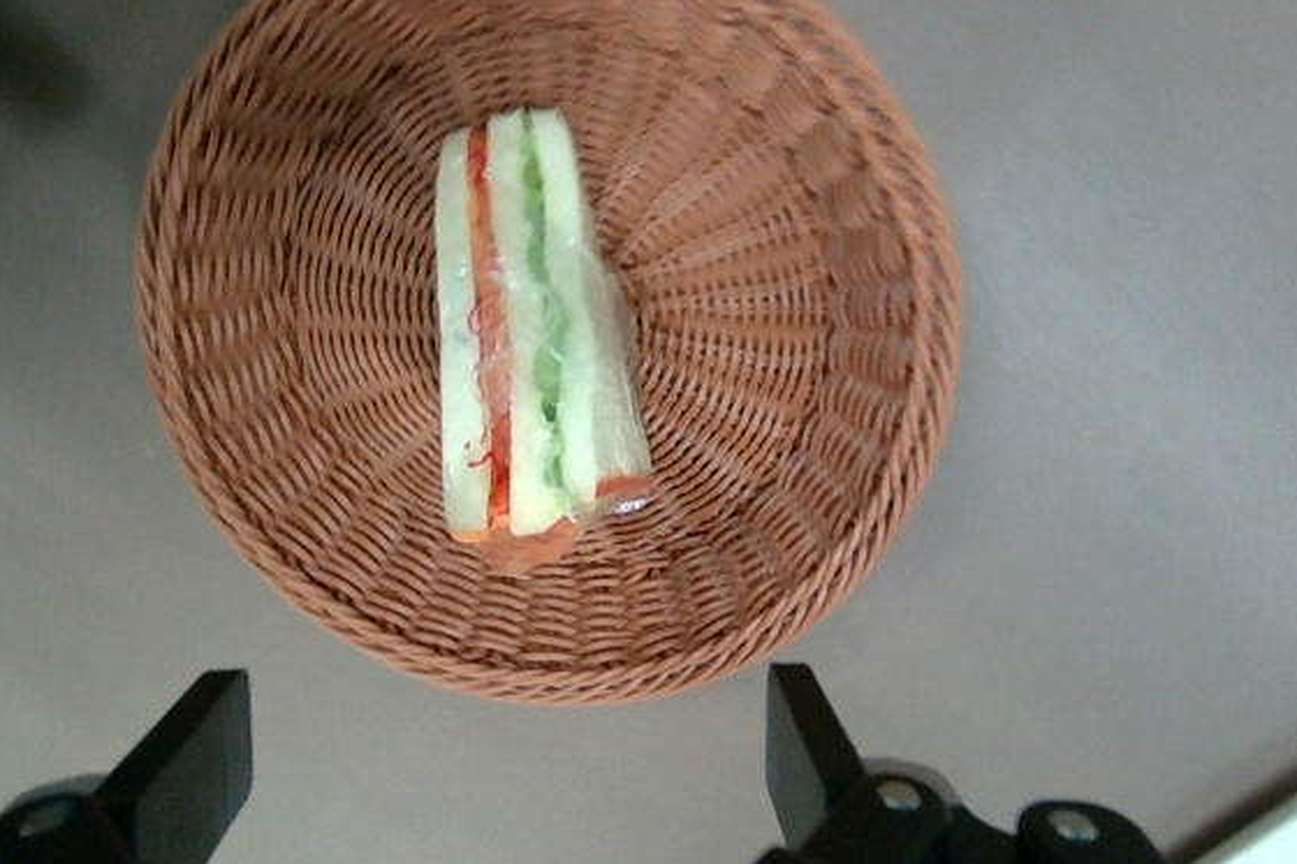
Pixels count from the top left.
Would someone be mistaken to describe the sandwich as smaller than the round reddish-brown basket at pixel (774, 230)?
no
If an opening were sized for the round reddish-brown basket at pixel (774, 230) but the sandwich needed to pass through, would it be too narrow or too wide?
too wide
